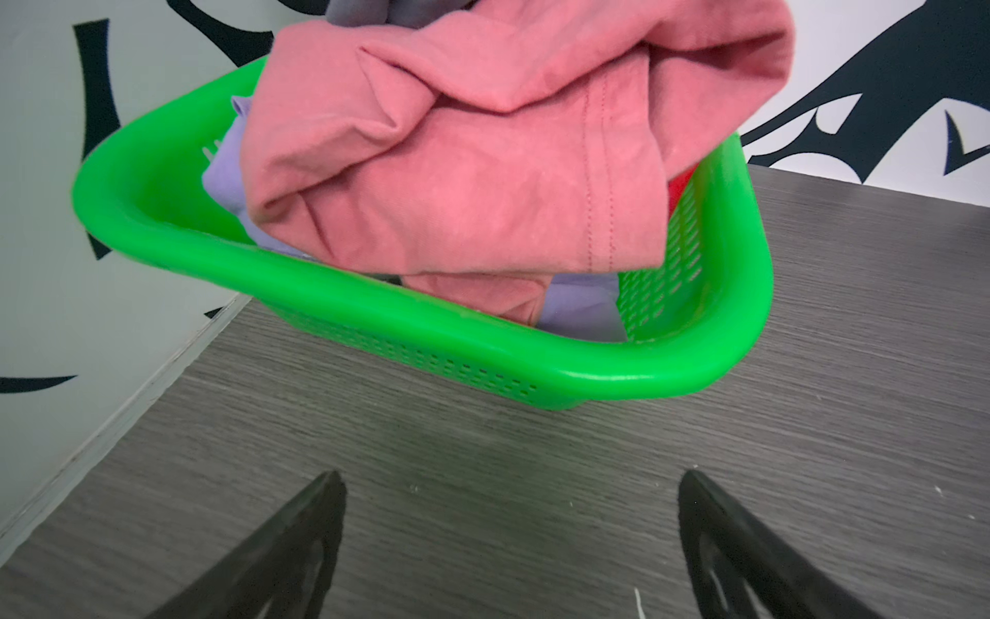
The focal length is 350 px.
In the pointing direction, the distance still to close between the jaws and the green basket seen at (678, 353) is 1.8 cm.
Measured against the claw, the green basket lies right.
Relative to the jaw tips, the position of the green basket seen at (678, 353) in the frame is higher.
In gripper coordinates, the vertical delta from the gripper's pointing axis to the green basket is 3.2 cm up.
